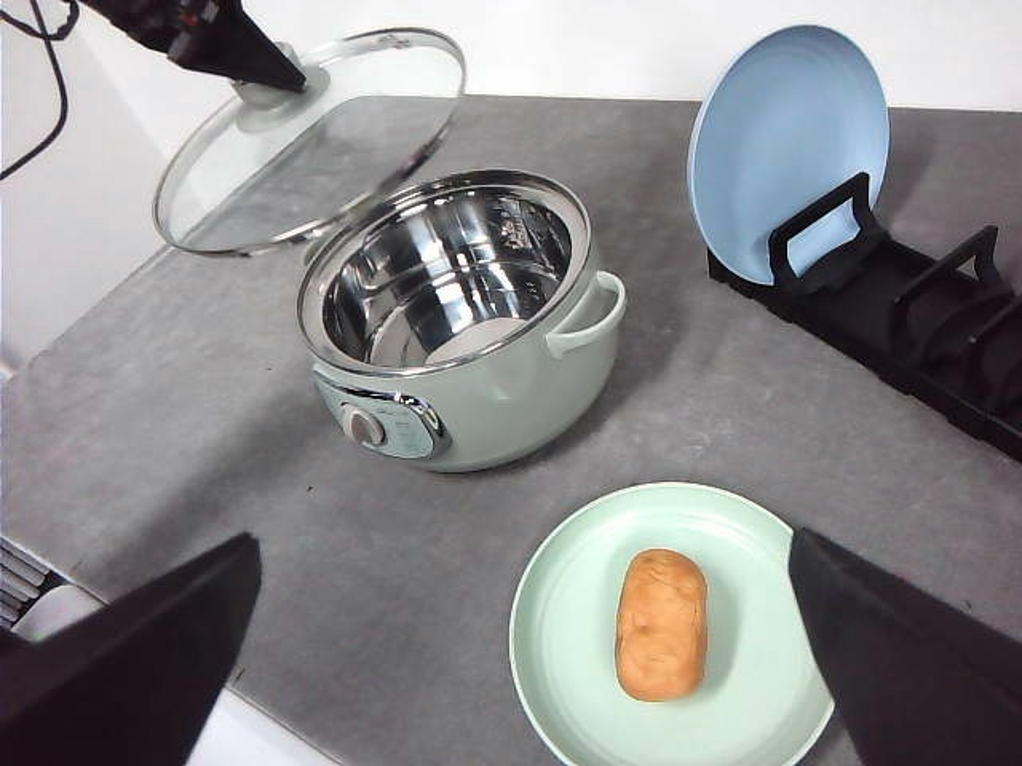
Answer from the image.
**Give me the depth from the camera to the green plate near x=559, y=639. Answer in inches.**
18.4 inches.

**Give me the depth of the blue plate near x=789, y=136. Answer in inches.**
23.7 inches.

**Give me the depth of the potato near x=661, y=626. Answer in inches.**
16.2 inches.

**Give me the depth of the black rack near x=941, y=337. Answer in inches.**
21.0 inches.

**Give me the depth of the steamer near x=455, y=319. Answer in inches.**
26.5 inches.

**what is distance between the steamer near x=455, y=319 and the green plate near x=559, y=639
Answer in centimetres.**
31.6 centimetres.

